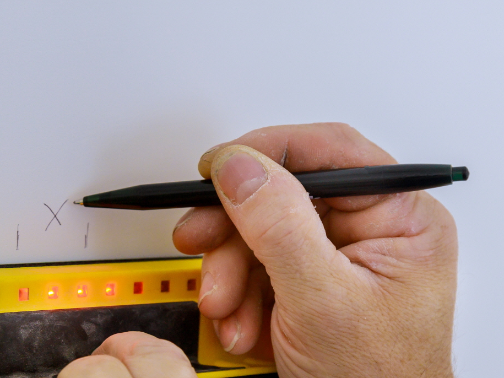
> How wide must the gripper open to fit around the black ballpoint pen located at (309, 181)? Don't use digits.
One centimetre
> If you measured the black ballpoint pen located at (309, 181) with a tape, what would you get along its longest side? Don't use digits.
Fifteen centimetres
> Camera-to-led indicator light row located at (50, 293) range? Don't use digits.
Twenty-six centimetres
